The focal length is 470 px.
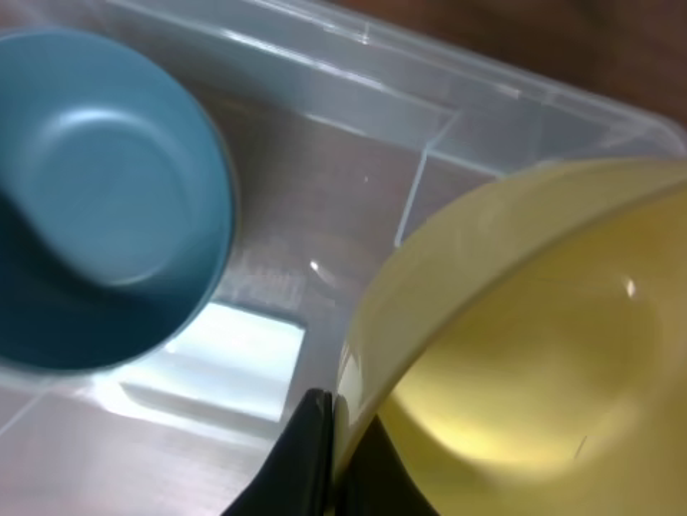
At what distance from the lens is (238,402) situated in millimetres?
330

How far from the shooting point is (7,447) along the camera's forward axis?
1.062 ft

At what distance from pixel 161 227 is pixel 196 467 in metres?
0.178

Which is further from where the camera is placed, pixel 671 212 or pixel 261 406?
pixel 261 406

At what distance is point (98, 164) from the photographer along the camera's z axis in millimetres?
281

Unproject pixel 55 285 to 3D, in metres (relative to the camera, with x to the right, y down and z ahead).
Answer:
(-0.174, 0.017, 0.274)

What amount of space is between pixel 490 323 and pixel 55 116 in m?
0.269

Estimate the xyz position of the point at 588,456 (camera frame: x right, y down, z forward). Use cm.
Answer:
(7.5, 6.1, 14.4)

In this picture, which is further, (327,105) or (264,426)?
(264,426)

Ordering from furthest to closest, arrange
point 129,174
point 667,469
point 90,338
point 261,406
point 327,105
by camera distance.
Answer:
point 261,406 → point 327,105 → point 129,174 → point 90,338 → point 667,469

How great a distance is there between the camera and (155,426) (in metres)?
0.328

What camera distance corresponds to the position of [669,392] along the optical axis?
0.140 m

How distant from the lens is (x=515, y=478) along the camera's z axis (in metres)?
0.143

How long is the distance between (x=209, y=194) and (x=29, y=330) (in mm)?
121

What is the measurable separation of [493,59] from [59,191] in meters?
0.296

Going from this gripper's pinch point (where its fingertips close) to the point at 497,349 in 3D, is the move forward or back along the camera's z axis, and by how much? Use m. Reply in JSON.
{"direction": "forward", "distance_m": 0.039}

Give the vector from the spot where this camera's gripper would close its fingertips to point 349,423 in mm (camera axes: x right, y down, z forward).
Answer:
(4, -9, -23)

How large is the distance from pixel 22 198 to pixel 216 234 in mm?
129

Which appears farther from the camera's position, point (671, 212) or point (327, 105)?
point (327, 105)

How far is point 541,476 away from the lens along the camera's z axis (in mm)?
144

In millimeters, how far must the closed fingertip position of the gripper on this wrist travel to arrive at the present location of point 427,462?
55

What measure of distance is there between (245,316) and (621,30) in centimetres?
32.8

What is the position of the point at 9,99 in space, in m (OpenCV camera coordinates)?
(-0.179, -0.085, 0.241)

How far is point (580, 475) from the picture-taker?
143 mm

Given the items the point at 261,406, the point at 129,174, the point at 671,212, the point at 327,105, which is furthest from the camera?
the point at 261,406

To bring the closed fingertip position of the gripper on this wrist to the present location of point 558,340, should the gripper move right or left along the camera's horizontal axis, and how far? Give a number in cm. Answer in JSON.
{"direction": "right", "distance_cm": 6.5}

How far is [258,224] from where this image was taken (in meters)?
0.317
